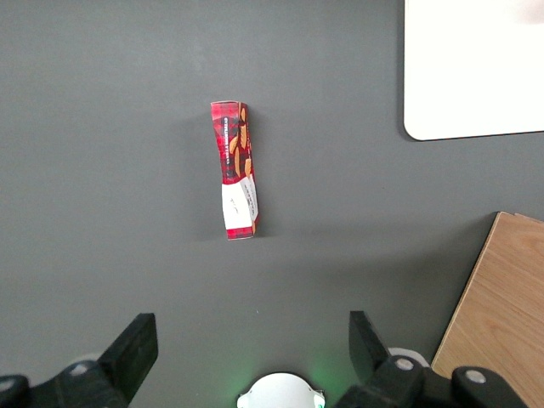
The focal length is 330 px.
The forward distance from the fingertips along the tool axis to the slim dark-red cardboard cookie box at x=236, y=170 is 14.5 inches.
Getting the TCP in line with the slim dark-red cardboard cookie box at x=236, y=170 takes 1.8 inches left and 2.0 inches up.
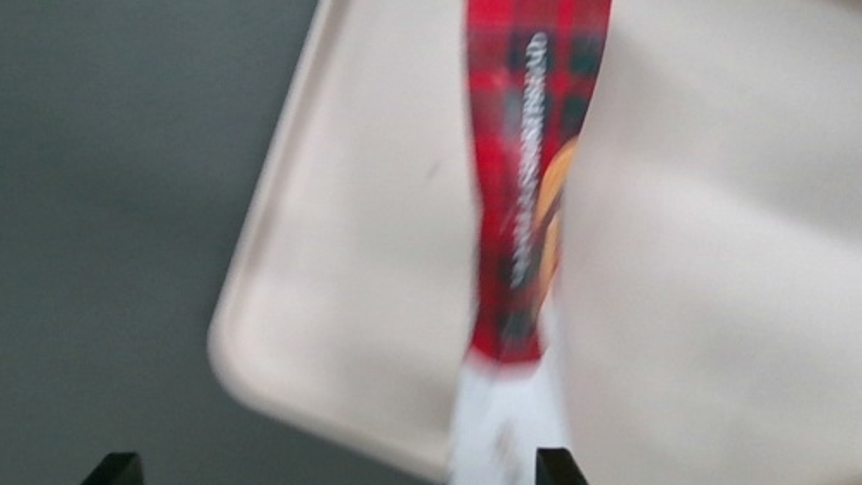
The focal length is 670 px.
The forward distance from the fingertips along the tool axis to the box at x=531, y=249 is 3.6 inches.
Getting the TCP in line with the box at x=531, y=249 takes 2.7 inches right and 1.4 inches up.
